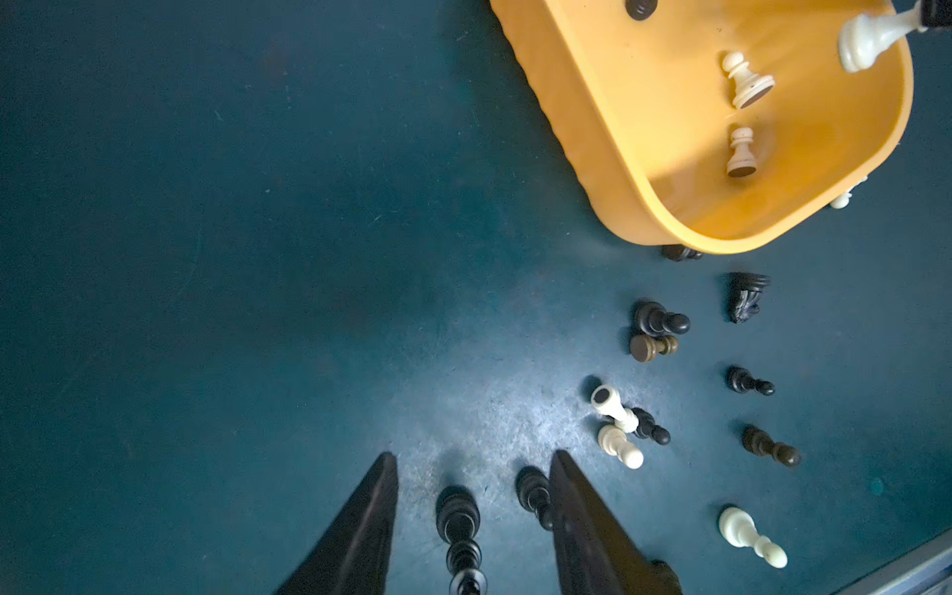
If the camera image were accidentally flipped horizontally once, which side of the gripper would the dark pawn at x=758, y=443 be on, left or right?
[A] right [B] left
B
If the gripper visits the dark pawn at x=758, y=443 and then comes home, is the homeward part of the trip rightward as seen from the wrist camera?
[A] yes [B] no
B
